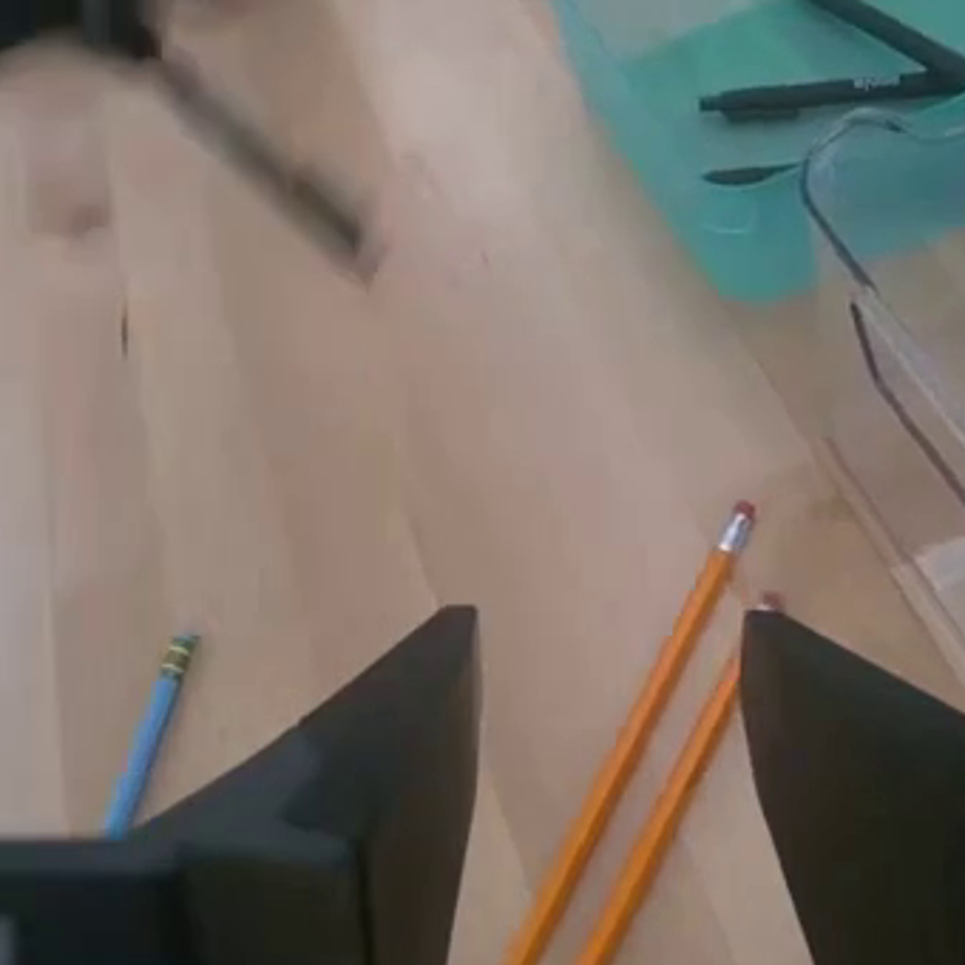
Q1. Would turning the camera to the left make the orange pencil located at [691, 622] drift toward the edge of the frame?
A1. yes

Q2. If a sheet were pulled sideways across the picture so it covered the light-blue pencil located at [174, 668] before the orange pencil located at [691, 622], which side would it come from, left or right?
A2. left

